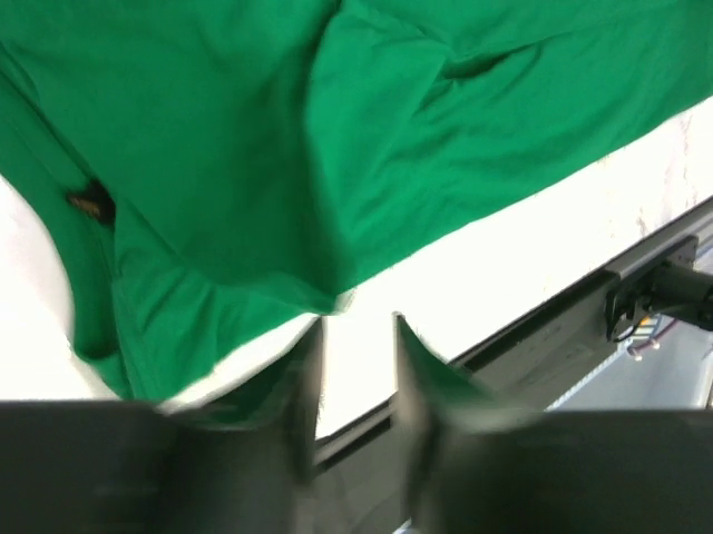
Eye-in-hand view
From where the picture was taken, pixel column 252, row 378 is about 9.1 centimeters away.
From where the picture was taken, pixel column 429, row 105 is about 26.4 centimeters away.
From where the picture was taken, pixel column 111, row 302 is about 19.9 centimeters away.
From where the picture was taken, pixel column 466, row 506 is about 6.0 centimeters away.
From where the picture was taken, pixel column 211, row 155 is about 20.4 centimeters away.
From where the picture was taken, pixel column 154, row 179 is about 19.2 centimeters away.
